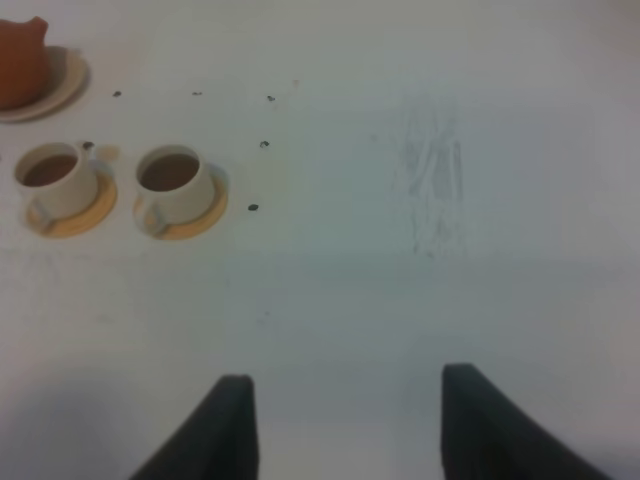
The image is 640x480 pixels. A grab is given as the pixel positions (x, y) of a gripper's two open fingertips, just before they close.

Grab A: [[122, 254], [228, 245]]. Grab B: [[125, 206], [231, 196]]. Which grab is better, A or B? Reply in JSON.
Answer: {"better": "B", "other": "misses"}

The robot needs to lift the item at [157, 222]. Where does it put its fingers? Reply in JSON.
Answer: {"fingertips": [[121, 218], [226, 180]]}

